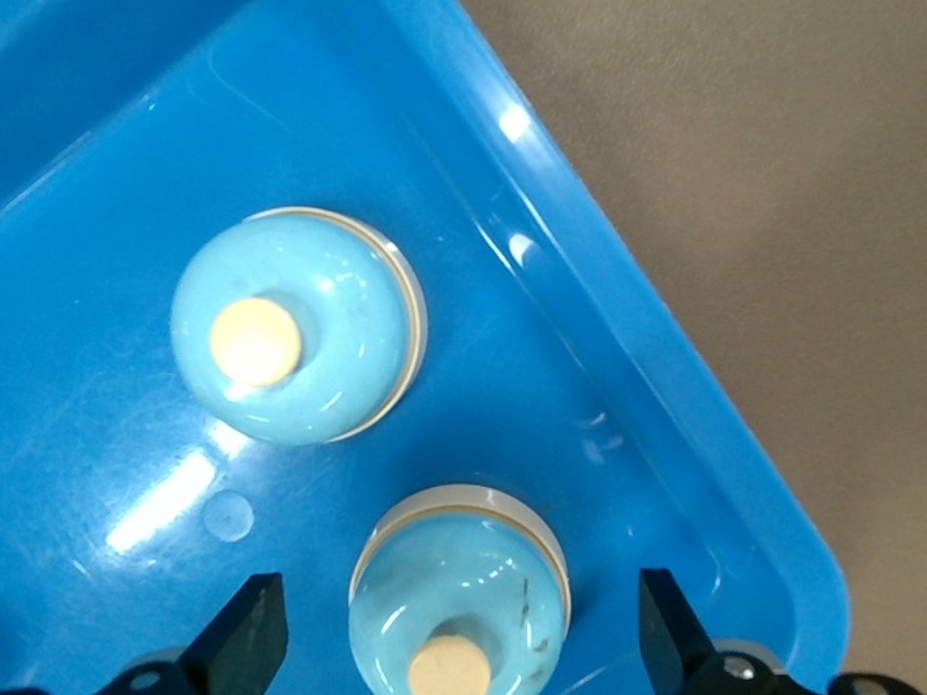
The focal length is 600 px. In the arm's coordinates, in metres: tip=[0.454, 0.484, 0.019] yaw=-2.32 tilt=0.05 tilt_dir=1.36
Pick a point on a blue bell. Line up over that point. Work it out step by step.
Blue bell: pixel (459, 613)
Going straight down, the gripper lands at: (461, 582)
Gap right in the picture ≈ 0.001 m
Gap up in the picture ≈ 0.001 m
Picture right, in the arm's axes = (cos(yaw), sin(yaw)) = (cos(-2.32), sin(-2.32)) = (-0.681, -0.732)
Picture up, in the arm's axes = (-sin(yaw), cos(yaw)) = (0.732, -0.681)
Move = gap right * picture right + gap up * picture up = 0.001 * (-0.681, -0.732) + 0.001 * (0.732, -0.681) = (0.000, -0.001) m
Goal = tip + move = (0.454, 0.484) + (0.000, -0.001) = (0.454, 0.483) m
Distance to move = sqrt(0.000^2 + (-0.001)^2) = 0.001 m
Lined up already (within 0.02 m)? 0.001 < 0.02, so yes
